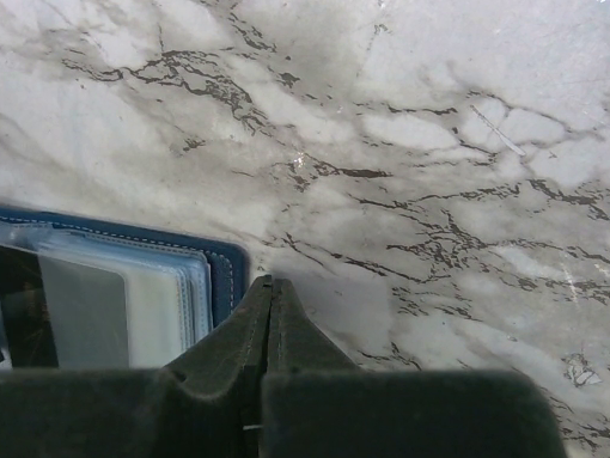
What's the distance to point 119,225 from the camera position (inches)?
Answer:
It's about 6.3 in away.
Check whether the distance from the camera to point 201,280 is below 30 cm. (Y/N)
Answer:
Y.
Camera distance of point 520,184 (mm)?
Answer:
Around 121 mm.
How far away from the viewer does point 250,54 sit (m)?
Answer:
Depth: 0.127 m.
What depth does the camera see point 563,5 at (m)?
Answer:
Roughly 0.105 m.
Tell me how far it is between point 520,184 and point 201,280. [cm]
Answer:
~9.7 cm
